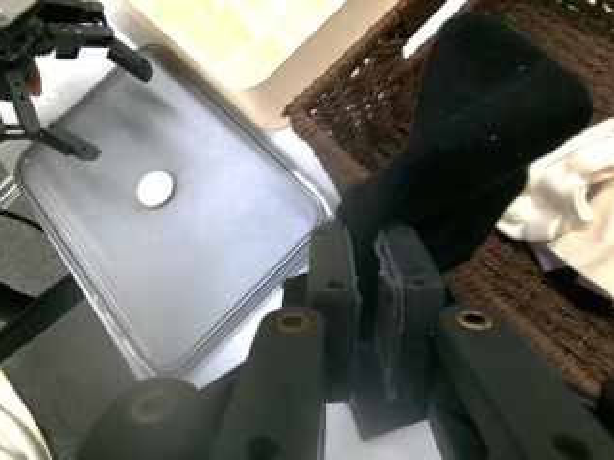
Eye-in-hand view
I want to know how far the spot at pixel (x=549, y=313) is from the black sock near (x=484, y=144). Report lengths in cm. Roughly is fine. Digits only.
24
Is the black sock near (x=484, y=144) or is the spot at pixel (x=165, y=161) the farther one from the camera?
spot at pixel (x=165, y=161)
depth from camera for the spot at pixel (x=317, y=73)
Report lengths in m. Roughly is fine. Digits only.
0.35
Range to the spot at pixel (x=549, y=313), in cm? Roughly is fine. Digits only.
28
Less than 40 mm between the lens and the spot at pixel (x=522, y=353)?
No.
